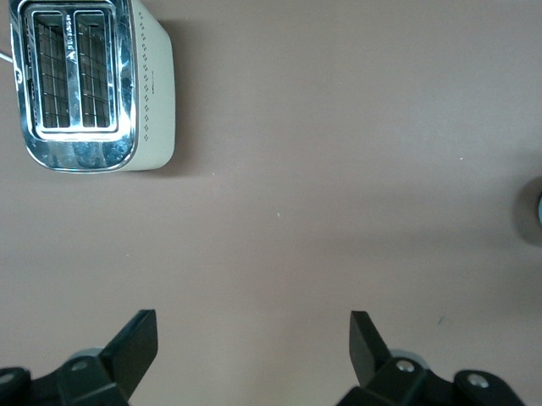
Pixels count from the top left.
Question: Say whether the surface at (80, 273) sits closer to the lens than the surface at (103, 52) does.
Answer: no

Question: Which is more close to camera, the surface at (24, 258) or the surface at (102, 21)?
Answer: The surface at (102, 21) is closest.

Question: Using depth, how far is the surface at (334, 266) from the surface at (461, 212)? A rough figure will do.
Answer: Estimated: 0.25 m.

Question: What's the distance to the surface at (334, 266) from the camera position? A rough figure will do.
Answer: Roughly 0.61 m from the viewpoint.

